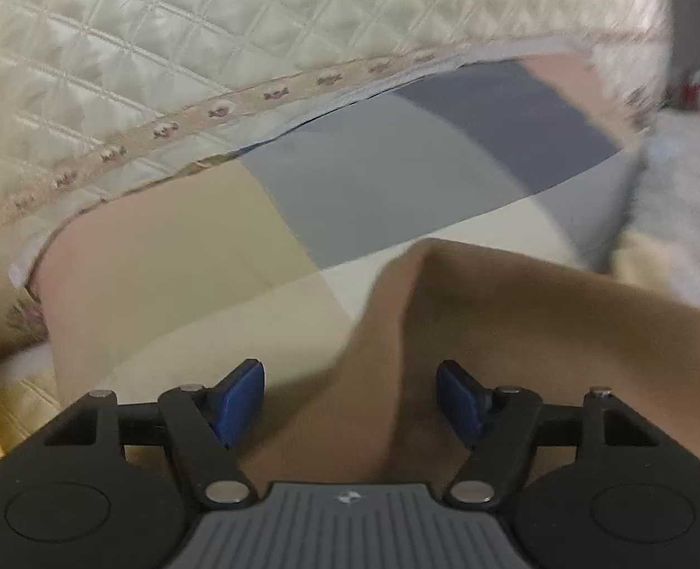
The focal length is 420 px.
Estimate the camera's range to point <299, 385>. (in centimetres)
19.6 centimetres

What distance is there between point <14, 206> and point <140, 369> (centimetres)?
27.6 centimetres

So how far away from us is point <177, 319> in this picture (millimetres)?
234 millimetres

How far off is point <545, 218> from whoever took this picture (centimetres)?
27.8 centimetres

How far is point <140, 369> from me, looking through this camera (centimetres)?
21.5 centimetres

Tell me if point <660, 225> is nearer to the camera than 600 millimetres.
yes

